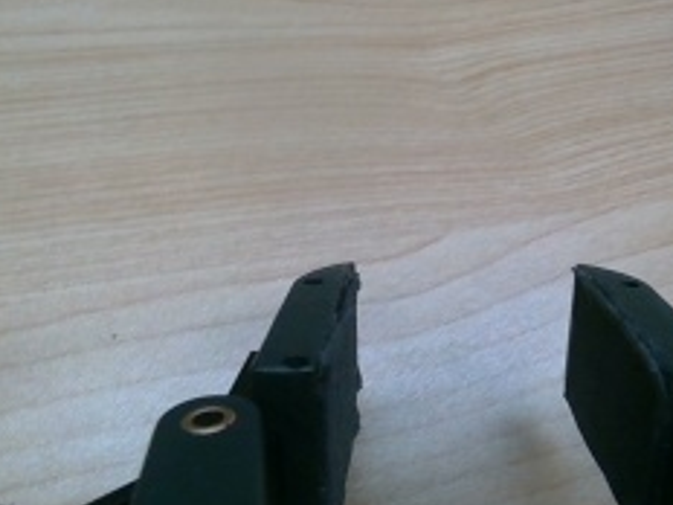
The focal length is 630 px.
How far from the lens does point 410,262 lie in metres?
0.14

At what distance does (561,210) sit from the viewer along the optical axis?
144mm

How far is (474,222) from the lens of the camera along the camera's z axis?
14.3 cm

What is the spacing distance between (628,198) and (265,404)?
0.11 m

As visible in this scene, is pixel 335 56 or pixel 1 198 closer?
pixel 1 198

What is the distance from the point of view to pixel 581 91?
165 millimetres

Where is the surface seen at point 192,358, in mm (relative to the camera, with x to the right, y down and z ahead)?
(-28, 21, 127)

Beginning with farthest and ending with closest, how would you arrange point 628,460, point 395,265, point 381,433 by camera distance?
point 395,265 → point 381,433 → point 628,460

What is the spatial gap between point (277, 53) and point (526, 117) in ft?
0.23

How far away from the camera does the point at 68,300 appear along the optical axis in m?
0.14

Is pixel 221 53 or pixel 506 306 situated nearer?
pixel 506 306

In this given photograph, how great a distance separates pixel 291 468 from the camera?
7.4 cm

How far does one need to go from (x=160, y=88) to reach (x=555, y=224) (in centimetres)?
10.5

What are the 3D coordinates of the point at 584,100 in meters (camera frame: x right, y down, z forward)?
(0.066, -0.041, 0.163)

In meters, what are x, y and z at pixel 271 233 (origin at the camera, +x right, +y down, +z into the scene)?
(-0.014, -0.004, 0.143)

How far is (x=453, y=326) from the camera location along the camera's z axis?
0.13 metres

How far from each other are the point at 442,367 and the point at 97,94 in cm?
11.1

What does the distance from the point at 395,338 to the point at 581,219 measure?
0.05 metres

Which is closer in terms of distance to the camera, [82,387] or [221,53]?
[82,387]

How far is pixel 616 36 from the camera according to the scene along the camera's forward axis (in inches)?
6.97

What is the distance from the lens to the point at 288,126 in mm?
160

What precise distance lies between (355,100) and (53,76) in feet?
0.25

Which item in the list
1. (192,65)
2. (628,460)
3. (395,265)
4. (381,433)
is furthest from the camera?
(192,65)
